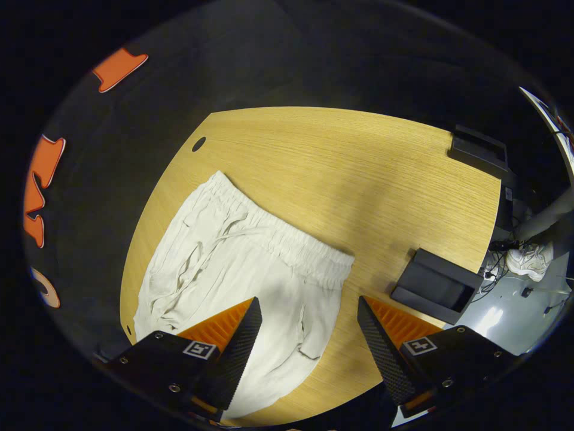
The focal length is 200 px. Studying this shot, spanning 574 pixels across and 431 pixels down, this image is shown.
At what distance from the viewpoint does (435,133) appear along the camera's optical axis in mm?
174

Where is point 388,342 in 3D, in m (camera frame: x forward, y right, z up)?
(0.067, 0.050, -0.074)

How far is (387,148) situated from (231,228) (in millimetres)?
241

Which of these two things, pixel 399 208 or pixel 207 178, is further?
pixel 207 178

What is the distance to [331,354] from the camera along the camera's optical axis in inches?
5.59

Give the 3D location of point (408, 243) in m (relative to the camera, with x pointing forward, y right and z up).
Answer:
(0.154, 0.115, -0.030)

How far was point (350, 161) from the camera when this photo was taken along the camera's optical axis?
0.219 m

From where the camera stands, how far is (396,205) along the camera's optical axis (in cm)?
17.3

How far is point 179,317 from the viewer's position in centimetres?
24.5

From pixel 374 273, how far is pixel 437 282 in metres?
0.063

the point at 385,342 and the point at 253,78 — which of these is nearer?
the point at 385,342

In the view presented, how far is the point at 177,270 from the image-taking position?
0.289 meters

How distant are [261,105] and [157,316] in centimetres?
76.0

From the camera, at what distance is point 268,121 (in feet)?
1.126

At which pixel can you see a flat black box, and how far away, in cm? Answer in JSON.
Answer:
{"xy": [437, 286], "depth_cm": 11.8}

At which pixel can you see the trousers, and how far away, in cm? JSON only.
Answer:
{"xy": [231, 264], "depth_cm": 23.8}

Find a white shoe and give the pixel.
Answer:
[530, 260]

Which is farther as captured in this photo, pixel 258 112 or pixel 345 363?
pixel 258 112

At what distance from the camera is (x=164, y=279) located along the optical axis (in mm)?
298

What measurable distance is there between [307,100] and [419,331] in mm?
749

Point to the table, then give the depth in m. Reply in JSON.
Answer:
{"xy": [373, 173], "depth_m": 0.199}
